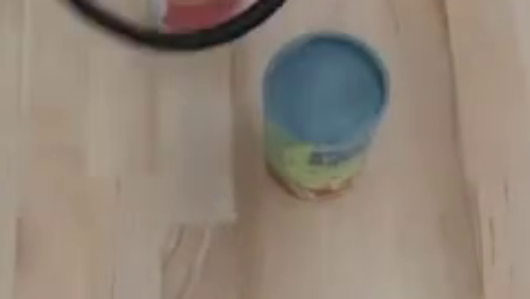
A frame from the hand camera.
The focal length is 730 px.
Query: What's the grey lid located at x=326, y=79's width? Use millimetres.
Result: 60 mm.
Query: If I'm looking through this camera, how far away is the grey lid located at x=326, y=79? Use millimetres.
Result: 365 mm.
